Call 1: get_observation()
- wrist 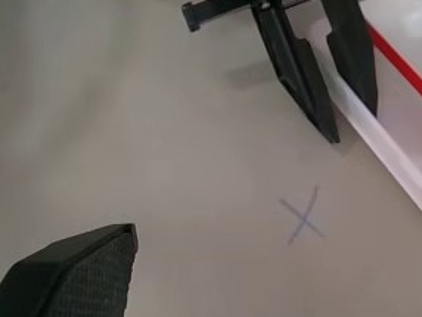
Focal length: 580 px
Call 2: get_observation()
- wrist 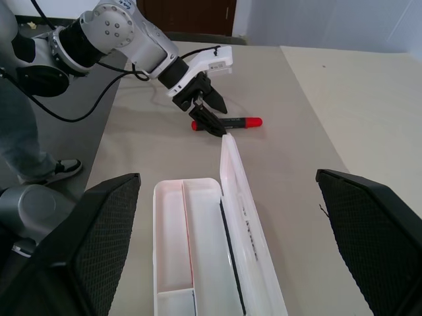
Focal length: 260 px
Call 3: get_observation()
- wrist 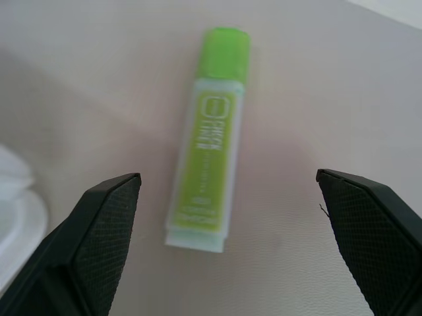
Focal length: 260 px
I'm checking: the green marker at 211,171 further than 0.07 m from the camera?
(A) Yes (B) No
A
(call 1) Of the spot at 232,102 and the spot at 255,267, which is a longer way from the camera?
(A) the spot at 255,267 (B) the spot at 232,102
B
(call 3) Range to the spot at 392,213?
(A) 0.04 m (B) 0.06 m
B
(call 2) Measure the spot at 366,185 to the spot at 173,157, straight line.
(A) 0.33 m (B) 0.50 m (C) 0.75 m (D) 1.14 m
A
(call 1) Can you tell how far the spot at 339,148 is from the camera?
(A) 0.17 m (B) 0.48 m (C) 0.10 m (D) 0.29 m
D
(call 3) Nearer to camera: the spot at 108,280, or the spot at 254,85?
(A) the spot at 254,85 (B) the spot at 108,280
B
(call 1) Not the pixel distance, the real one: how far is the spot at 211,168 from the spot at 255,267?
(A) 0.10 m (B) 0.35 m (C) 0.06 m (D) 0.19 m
C
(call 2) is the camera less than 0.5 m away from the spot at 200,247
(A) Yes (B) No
A
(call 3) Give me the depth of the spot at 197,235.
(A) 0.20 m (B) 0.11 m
B
